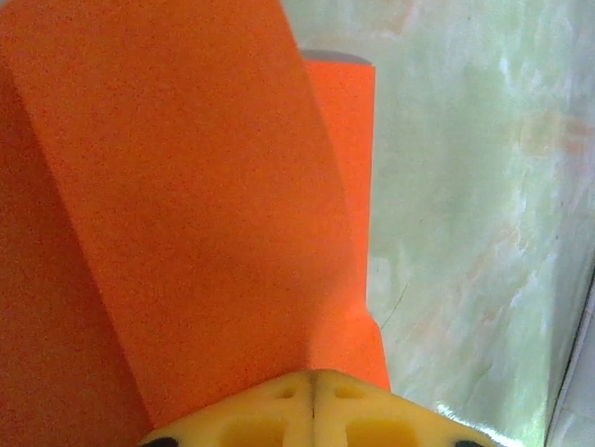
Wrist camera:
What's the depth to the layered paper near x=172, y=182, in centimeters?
6.2 cm

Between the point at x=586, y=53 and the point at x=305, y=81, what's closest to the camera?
the point at x=305, y=81

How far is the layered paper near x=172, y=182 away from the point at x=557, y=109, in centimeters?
19.4 cm

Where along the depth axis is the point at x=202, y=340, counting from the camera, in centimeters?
7.1 cm

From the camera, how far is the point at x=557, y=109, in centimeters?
19.5 cm

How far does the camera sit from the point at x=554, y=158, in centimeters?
20.7 cm

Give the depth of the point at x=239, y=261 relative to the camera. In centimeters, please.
7.3 cm

